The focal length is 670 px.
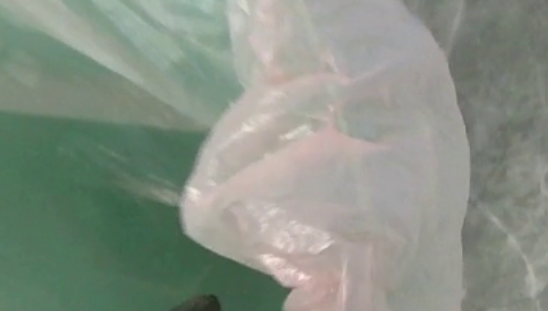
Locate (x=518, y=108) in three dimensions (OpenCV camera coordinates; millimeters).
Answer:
(144, -29, 380)

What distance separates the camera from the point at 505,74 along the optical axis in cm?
38.3

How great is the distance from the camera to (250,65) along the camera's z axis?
14.8 centimetres

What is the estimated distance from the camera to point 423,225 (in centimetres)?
13.5

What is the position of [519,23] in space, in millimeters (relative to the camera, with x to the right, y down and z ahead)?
(146, -79, 384)

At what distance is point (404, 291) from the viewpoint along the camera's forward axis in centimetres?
13.1

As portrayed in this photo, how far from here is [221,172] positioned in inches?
5.63

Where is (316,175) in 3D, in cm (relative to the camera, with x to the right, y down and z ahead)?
(0.9, 0.4, 13.2)

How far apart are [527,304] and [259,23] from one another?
0.954ft

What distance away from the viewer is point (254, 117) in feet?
0.466

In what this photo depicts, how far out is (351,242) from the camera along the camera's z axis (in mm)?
126

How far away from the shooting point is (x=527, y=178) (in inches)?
14.73

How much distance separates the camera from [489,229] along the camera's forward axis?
37.7 cm

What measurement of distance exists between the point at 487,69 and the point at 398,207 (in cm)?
28.1
